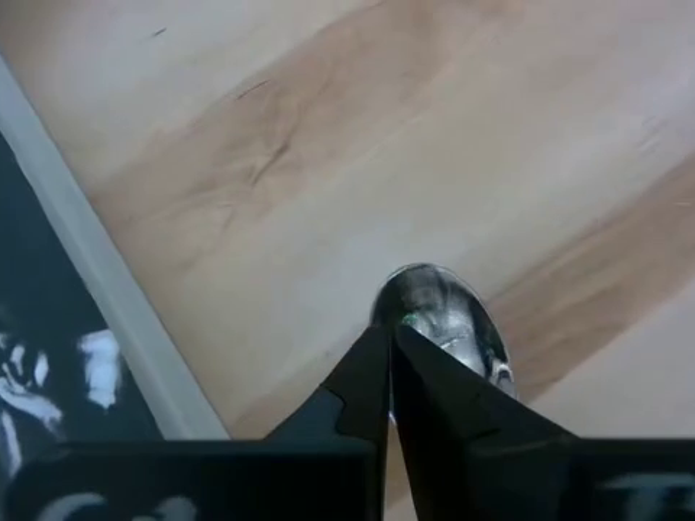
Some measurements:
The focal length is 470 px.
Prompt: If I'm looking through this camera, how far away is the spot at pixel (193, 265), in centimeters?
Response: 14.7 cm.

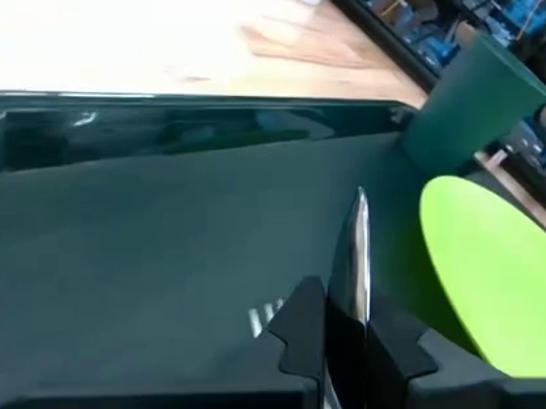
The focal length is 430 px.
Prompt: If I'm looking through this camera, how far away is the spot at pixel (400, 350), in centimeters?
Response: 6.5 cm.

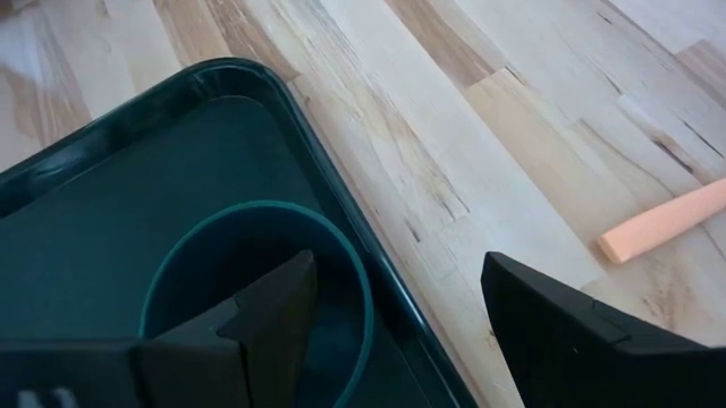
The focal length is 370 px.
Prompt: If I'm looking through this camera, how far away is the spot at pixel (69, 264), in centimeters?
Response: 27.1 cm.

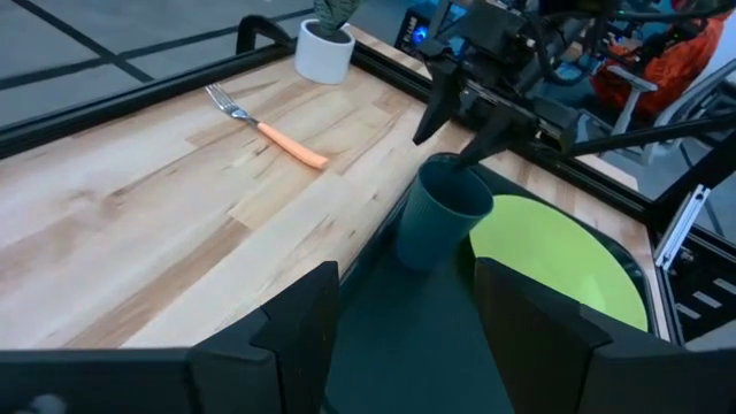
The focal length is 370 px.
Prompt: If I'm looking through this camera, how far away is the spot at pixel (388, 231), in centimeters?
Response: 43.5 cm.

